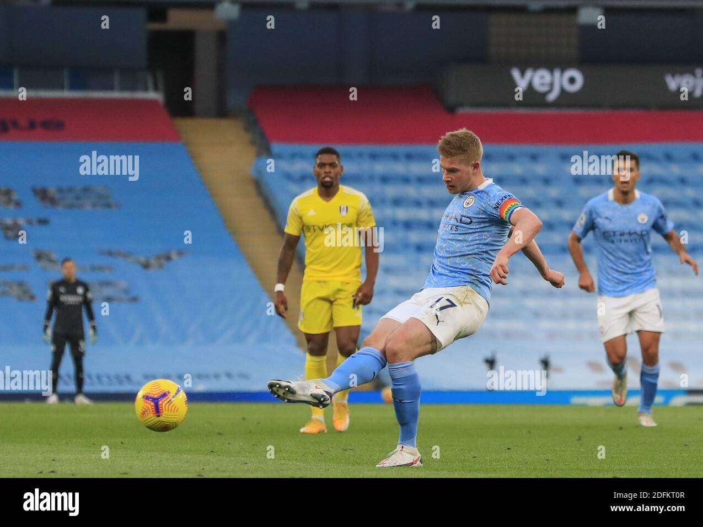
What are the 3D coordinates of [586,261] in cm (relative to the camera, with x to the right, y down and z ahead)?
(404, -4, 2115)

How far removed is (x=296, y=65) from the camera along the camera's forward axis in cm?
2577

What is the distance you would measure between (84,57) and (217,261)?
21.9ft

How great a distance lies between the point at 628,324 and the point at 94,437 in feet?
16.5

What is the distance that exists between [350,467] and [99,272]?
13526mm

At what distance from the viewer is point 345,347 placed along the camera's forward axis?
10633 millimetres

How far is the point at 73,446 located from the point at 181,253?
11.9 metres

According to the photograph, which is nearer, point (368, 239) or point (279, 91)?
point (368, 239)

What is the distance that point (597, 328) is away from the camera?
771 inches

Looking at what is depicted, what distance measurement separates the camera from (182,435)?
9.94 meters

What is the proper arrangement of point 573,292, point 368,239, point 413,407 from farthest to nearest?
1. point 573,292
2. point 368,239
3. point 413,407

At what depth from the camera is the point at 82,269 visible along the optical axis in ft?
66.4

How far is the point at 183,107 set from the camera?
27.9 metres

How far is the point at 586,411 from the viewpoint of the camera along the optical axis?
48.2ft

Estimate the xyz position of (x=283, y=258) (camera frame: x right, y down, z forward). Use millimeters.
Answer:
(-599, -41, 10759)

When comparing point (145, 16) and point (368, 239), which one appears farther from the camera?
point (145, 16)

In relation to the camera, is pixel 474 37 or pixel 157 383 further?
pixel 474 37

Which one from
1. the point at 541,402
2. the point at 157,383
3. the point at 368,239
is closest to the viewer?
the point at 157,383

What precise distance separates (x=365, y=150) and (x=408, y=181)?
3.73 ft

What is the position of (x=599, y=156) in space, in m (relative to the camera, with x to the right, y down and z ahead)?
(4.69, -2.03, 23.22)

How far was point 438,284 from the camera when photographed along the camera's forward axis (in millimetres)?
7358

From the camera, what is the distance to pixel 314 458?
801cm
